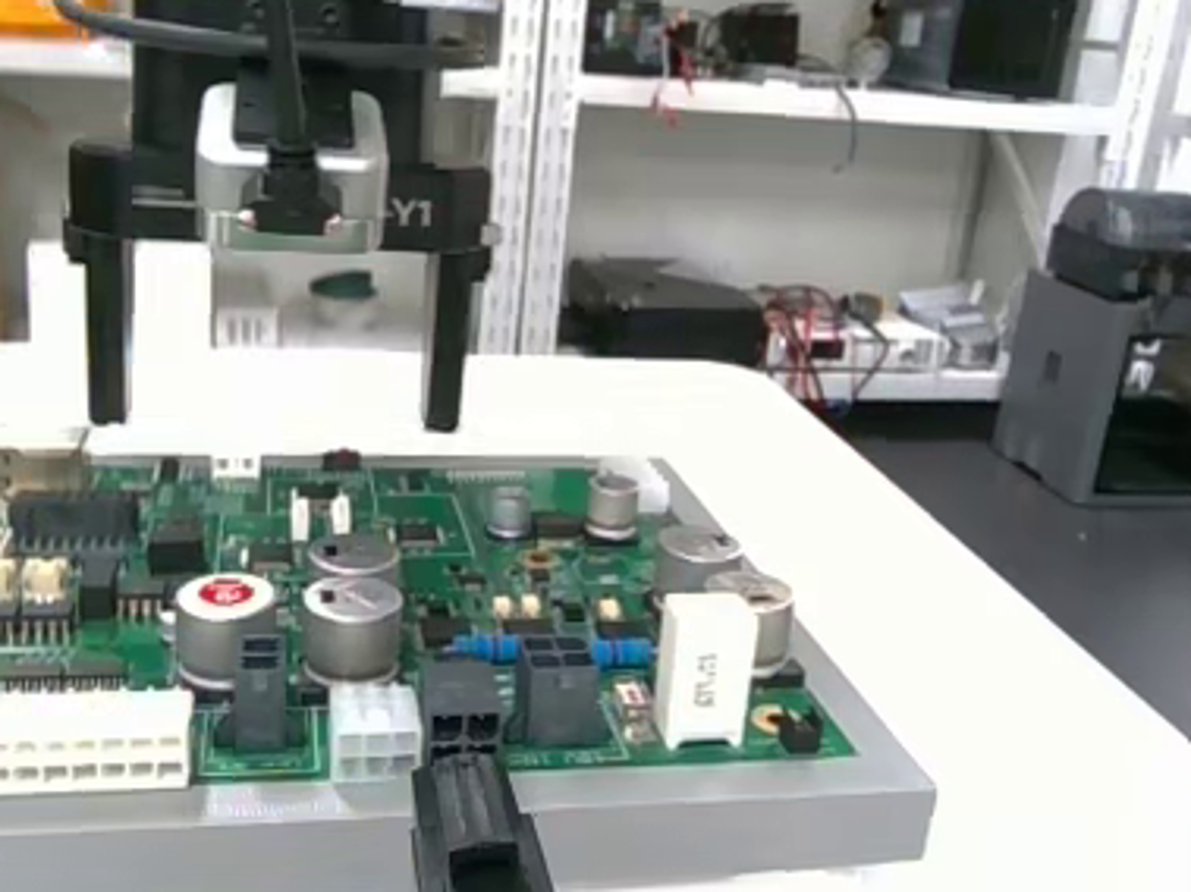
Prompt: Quick one: the white connector located at (381,730) or the plug located at (482,868), which is farther out from the camera?
Response: The white connector

Prompt: Does a 34 mm opening suffice to grasp the white connector located at (381,730) across its width? Reply YES or NO.
Response: YES

